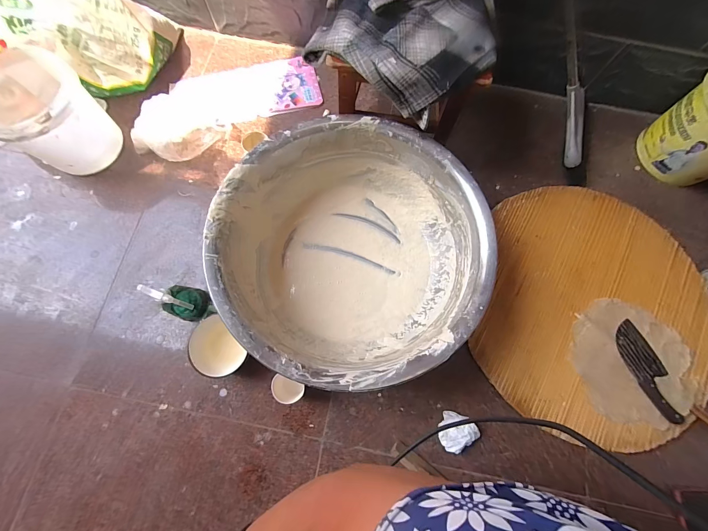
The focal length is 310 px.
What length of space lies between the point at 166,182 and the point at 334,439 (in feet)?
2.780

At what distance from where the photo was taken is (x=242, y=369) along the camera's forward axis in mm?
759

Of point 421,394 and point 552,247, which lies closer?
point 421,394

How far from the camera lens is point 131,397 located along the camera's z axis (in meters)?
0.750

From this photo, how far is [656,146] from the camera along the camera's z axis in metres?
0.939

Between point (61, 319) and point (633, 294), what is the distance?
150.6cm

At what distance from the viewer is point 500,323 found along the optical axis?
78.8 cm

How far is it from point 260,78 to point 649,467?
1.520m

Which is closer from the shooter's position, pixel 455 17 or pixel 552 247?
pixel 455 17

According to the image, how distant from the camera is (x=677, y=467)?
736 mm

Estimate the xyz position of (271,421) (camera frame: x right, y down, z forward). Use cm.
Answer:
(-19.9, 37.4, 73.6)

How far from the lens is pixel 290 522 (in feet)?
0.866

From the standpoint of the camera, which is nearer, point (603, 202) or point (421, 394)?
point (421, 394)

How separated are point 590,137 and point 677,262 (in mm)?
454

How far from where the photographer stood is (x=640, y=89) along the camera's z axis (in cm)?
94.6

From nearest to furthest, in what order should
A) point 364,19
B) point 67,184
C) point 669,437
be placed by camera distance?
point 364,19
point 669,437
point 67,184

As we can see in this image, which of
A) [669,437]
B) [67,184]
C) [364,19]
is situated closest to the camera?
[364,19]

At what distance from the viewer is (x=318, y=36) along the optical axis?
0.697m

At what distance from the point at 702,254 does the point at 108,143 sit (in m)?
1.740

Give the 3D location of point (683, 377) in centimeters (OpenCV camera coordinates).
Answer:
(83.0, 28.2, 77.1)

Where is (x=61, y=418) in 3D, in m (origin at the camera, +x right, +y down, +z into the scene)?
(-0.689, 0.361, 0.722)

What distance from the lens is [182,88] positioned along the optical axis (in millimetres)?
945

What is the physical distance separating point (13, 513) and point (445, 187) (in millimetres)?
1209
